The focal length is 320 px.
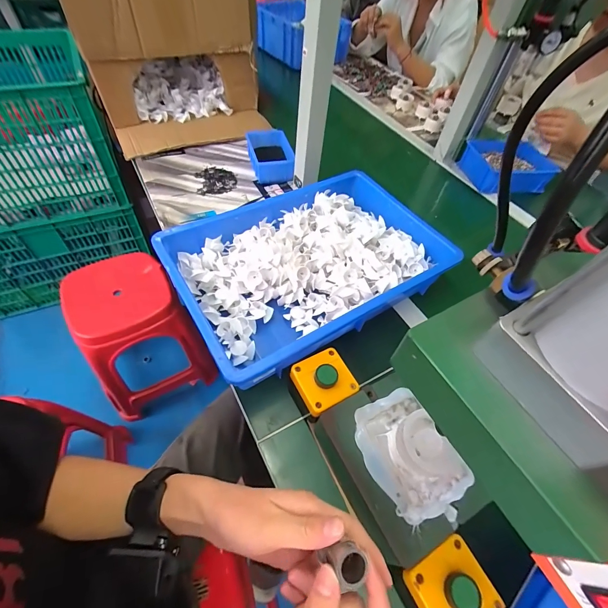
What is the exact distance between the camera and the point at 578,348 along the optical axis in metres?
0.139

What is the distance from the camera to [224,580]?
53.6cm

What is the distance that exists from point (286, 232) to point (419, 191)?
620 millimetres

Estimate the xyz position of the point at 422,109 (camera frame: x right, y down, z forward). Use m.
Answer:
(0.388, -0.637, 1.033)

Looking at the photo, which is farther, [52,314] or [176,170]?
[52,314]

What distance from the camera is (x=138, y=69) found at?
764 millimetres

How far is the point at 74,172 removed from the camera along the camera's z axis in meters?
1.010

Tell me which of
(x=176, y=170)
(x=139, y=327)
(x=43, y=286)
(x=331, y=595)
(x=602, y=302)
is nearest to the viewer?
(x=602, y=302)

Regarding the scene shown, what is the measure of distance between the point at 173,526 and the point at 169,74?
108.3 cm

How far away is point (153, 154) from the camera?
740 millimetres

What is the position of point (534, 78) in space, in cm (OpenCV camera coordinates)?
(51.7, -50.6, 70.8)

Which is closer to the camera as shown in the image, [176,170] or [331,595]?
[331,595]

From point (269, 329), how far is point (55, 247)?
3.594 feet

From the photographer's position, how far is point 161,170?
2.381 ft

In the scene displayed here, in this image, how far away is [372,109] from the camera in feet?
3.759

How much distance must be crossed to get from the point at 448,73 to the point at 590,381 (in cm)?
142.8

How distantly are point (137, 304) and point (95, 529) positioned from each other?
25.65 inches

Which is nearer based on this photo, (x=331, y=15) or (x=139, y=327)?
(x=331, y=15)

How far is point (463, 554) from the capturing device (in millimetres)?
306

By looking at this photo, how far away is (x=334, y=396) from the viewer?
38.6cm

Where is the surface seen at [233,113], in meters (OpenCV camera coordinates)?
(-0.198, -0.538, 0.894)

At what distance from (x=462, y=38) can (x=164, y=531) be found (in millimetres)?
1601

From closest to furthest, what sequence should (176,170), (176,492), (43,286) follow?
(176,492) → (176,170) → (43,286)
